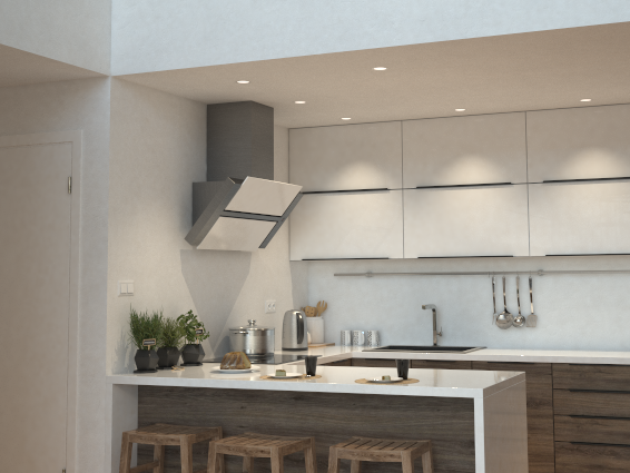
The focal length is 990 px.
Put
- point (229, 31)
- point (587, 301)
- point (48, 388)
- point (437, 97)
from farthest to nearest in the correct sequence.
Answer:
point (587, 301) → point (437, 97) → point (48, 388) → point (229, 31)

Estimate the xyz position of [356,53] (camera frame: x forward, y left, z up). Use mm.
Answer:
(4685, -200, 875)

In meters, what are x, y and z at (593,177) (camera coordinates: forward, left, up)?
(6.15, -1.76, 0.37)

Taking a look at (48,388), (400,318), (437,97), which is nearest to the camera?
(48,388)

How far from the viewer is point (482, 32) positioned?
14.2 feet

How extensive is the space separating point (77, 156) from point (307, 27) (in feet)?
4.78

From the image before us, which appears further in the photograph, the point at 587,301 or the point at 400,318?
the point at 400,318

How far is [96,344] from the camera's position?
5.17m

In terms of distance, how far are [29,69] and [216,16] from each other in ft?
3.25

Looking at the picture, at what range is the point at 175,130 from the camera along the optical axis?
226 inches

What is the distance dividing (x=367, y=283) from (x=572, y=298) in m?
1.46

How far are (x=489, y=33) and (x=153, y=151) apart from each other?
6.94 feet

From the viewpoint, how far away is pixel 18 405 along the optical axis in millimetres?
5366

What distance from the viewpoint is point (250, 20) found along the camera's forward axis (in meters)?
4.85

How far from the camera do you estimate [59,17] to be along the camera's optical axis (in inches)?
190

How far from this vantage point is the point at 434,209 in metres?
6.59

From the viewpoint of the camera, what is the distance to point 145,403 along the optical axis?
209 inches

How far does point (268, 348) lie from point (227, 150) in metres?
1.23

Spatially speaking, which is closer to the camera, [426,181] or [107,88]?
[107,88]

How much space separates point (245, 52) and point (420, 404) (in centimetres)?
190

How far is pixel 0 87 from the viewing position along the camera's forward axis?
18.0 ft

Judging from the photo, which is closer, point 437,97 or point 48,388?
point 48,388

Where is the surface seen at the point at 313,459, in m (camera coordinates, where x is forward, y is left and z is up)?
(4.63, 0.01, -1.02)
